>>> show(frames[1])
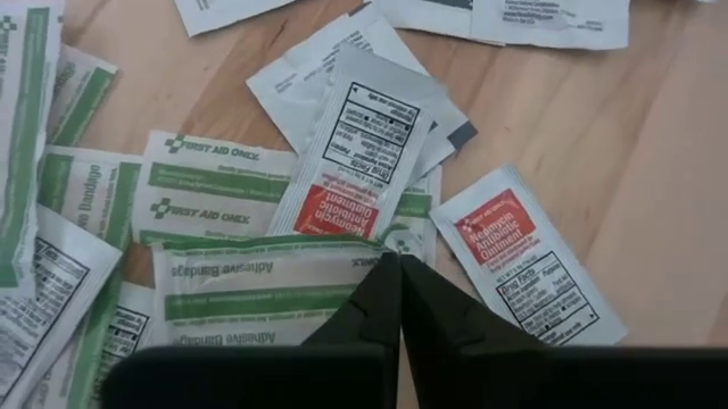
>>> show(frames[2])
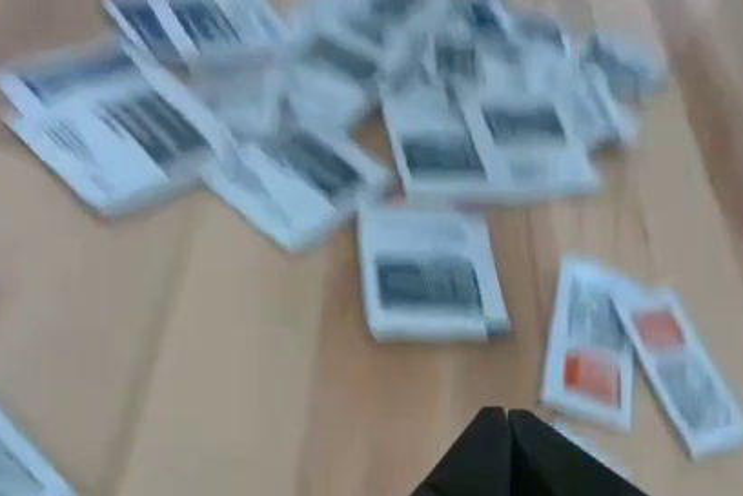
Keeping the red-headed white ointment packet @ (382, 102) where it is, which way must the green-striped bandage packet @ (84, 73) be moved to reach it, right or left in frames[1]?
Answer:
right
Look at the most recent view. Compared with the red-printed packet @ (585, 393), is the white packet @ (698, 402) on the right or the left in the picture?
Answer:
right
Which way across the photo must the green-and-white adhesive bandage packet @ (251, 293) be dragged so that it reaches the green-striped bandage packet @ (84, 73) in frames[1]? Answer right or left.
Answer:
left
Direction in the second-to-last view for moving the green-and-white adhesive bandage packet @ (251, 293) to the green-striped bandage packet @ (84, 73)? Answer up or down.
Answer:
up
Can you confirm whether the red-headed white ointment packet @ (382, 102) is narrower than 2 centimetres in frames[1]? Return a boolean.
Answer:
False
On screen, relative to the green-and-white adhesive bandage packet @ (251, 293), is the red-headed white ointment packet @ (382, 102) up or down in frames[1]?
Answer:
up
